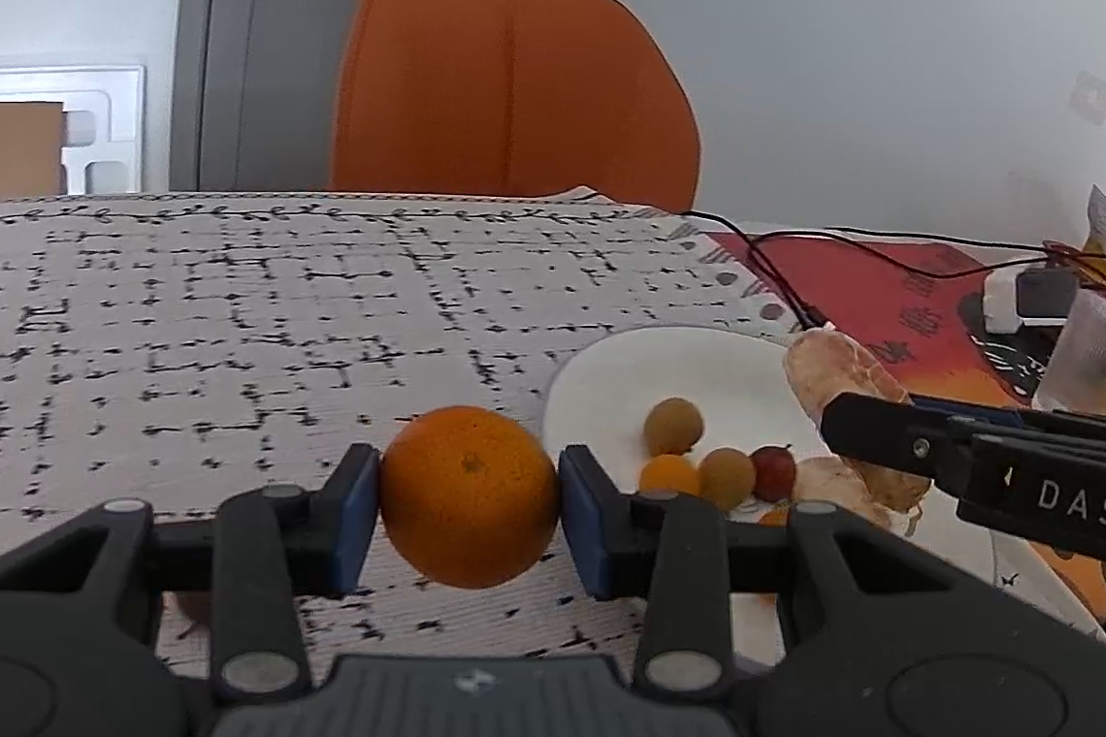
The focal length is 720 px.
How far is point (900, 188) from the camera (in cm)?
89.1
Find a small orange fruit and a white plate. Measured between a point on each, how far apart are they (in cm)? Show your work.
Small orange fruit: pixel (467, 484), depth ≈ 13.2 cm
White plate: pixel (601, 397), depth ≈ 30.5 cm
Gap across the image ≈ 5.7 cm
Depth gap = 30.5 − 13.2 = 17.3 cm
Distance = √(gap across the image² + depth gap²) = √(5.7² + 17.3²) = 18.2 cm
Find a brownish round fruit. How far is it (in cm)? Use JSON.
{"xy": [671, 428], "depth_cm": 29.9}
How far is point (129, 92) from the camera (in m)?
1.475
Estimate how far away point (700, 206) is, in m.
1.292
